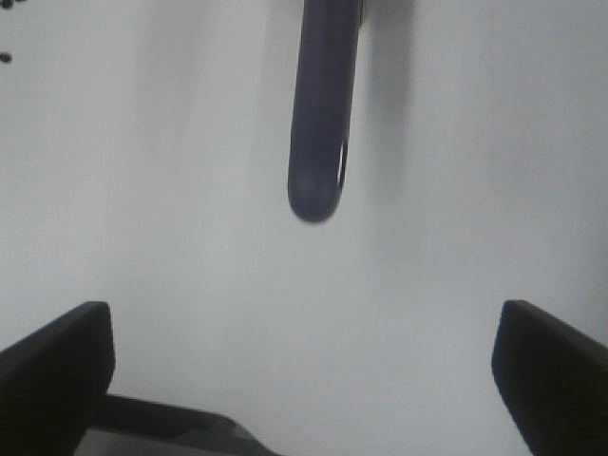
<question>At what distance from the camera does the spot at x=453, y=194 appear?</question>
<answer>35.0 cm</answer>
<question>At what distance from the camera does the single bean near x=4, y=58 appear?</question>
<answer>37.9 cm</answer>
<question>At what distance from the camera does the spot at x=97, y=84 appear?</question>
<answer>37.4 cm</answer>
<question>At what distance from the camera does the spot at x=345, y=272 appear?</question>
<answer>36.2 cm</answer>
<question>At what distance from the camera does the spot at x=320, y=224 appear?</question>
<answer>36.1 cm</answer>
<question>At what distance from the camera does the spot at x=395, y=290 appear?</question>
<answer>35.9 cm</answer>
